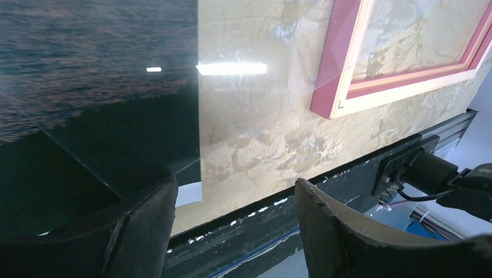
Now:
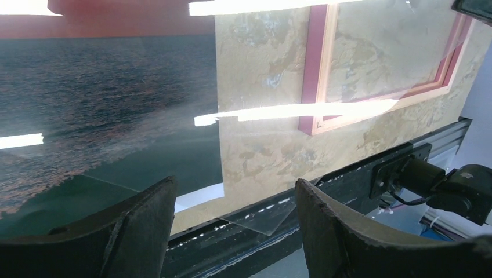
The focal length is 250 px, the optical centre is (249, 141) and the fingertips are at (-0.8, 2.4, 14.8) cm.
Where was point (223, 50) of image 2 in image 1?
out of view
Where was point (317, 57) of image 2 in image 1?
[353, 5]
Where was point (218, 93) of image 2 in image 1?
[200, 39]
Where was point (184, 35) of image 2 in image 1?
out of view
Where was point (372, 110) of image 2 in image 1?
[399, 91]
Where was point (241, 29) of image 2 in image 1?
out of view
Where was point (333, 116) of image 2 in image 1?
[357, 94]
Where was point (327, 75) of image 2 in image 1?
[362, 36]
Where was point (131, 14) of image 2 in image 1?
out of view
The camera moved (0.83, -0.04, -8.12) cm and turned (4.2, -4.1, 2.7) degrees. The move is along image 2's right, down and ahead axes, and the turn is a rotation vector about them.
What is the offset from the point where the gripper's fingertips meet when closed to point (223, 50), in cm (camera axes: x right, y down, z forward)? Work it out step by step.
In image 1: out of view, so can't triangulate
Estimated depth ≈ 19.9 cm
Right of the camera = (x - centre x) · depth / focal length = (223 - 249) · 19.9 / 250 = -2.1 cm
Down from the camera = (y - centre y) · depth / focal length = (50 - 141) · 19.9 / 250 = -7.2 cm
Offset = (right, down, depth) - fingertips = (-2.1, -7.2, 19.9) - (-0.8, 2.4, 14.8) = (-1.3, -9.6, 5.1) cm
Would closing now pinch that exact spot? no
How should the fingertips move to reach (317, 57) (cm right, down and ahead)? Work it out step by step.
In image 1: (353, 5)
Lens distortion: small
Corrected for the turn = (353, 5) rotated by (-4.2, 4.1, -2.7) degrees = (364, 19)
Shift in x = 364 - 317 = 47 px
Pixels from centre = 364 - 249 = 115 px
Depth = (focal length · move right - pixels from centre · move ahead) / shift = (250 · 0.83 - 115 · (-8.12)) / 47 = (207.5 - (-933.8)) / 47 = 1141.3 / 47 = 24.3 cm
Right of the camera = (x - centre x) · depth / focal length = (317 - 249) · 24.3 / 250 = 6.6 cm
Down from the camera = (y - centre y) · depth / focal length = (57 - 141) · 24.3 / 250 = -8.2 cm
Offset = (right, down, depth) - fingertips = (6.6, -8.2, 24.3) - (-0.8, 2.4, 14.8) = (7.4, -10.6, 9.5) cm
Would closing now pinch that exact spot? no
